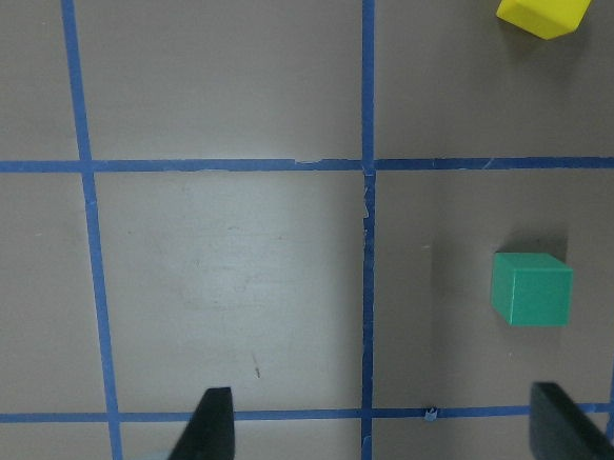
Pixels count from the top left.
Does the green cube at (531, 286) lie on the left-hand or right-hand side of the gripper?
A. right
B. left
A
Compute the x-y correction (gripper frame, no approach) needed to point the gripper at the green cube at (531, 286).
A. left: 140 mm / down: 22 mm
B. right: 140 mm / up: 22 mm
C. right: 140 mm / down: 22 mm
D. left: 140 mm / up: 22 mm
C
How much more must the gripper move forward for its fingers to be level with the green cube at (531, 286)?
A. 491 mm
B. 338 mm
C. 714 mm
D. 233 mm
D
